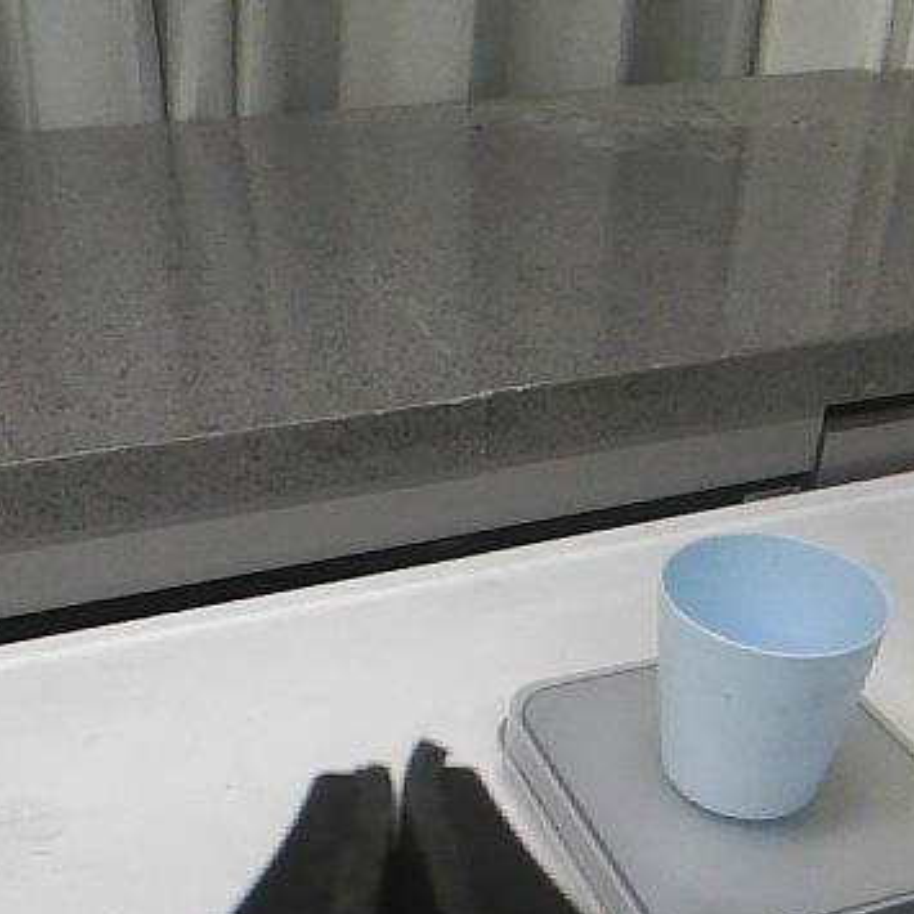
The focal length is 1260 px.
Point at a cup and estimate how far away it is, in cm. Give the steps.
Pixel: (771, 619)
Endpoints: (765, 817), (776, 537)
Span in pixels = sqrt((776 - 765)^2 + (817 - 537)^2) = 280 px
Actual span ≈ 10.1 cm
Depth = focal length * actual span / span in pixels = 1260 * 10.1 / 280 = 45.5 cm
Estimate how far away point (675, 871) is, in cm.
43.5
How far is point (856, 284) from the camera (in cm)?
75.4
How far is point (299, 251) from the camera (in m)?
0.81
